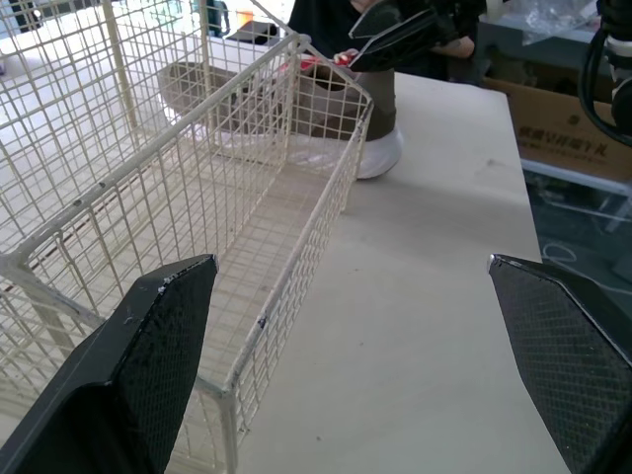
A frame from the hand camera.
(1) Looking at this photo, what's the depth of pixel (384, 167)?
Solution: 40.3 centimetres from the camera.
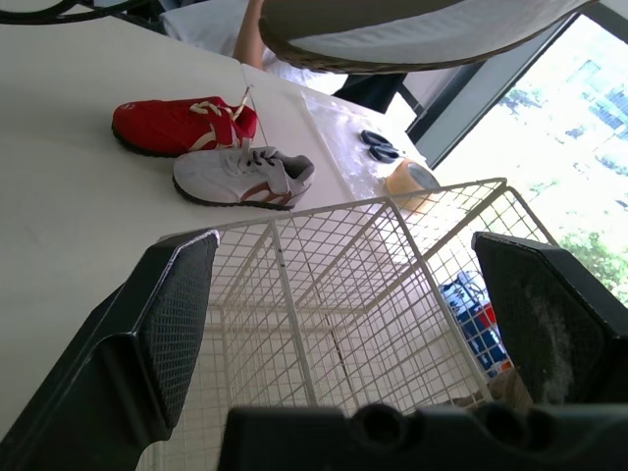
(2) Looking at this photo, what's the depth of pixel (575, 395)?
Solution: 6.4 centimetres from the camera.
